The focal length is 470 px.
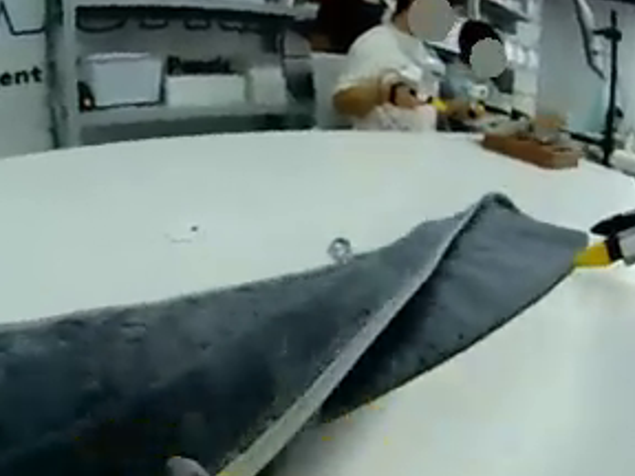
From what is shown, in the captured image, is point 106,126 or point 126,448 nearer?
point 126,448

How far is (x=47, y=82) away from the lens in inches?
85.37

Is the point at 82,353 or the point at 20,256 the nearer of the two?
the point at 82,353

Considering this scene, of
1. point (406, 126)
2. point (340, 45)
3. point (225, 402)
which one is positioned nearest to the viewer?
point (225, 402)

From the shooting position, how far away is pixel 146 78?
7.218 ft

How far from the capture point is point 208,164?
2.676ft

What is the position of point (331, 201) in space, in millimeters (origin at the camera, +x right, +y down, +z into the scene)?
(21, -51, 656)

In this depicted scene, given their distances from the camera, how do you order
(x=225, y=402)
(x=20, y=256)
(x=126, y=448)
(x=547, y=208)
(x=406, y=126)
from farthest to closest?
(x=406, y=126) > (x=547, y=208) > (x=20, y=256) > (x=225, y=402) > (x=126, y=448)

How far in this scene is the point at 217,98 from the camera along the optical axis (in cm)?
251.2

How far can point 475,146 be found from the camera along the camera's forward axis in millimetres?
1496

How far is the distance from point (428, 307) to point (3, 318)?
0.33 metres

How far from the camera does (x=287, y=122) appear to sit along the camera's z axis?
3.07 m

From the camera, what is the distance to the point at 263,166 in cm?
82.5

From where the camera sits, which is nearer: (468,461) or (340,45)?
(468,461)

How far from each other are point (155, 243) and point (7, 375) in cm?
24.8

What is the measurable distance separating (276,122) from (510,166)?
2105mm

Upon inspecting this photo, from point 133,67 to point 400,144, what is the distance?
153.6cm

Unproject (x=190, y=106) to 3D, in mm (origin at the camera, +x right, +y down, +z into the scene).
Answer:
(-634, -696, 2323)

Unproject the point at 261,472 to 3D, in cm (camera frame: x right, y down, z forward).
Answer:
(-2.2, 11.2, 20.4)

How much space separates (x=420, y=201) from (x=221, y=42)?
2536 mm

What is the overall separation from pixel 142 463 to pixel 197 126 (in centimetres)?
274.9

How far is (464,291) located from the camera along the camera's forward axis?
0.41 m

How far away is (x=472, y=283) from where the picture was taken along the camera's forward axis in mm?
426
